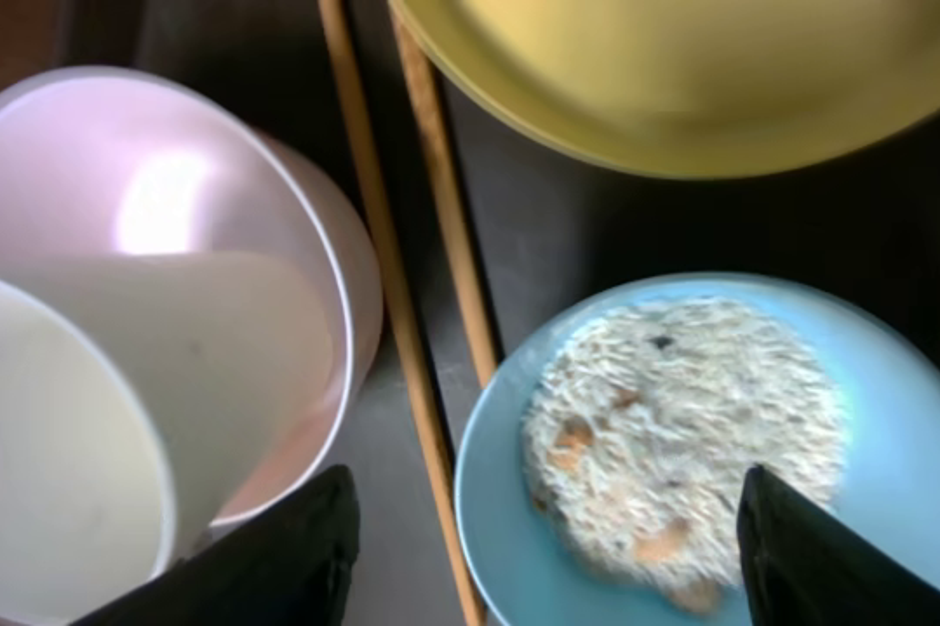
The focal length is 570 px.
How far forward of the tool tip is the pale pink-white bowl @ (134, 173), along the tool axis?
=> 99 mm
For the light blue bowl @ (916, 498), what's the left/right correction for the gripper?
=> right by 95 mm
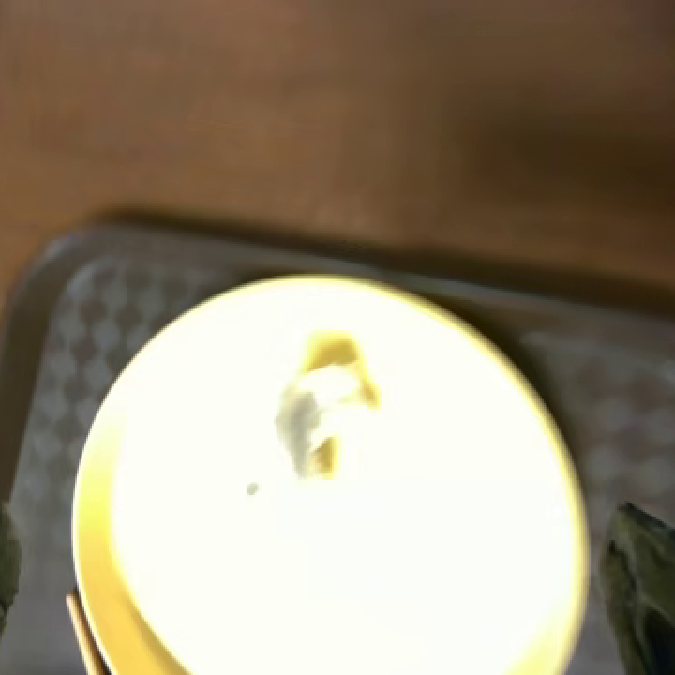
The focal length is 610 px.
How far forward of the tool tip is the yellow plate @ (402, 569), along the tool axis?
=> 98 mm
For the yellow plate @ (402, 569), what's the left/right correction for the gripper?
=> right by 37 mm
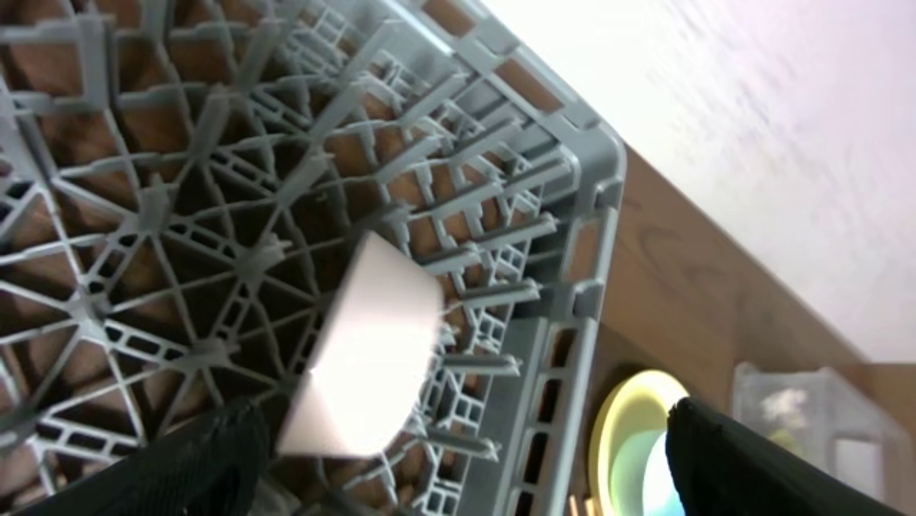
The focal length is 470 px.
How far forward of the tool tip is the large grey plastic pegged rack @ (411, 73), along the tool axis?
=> 330 mm
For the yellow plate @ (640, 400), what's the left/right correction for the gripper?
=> right by 187 mm
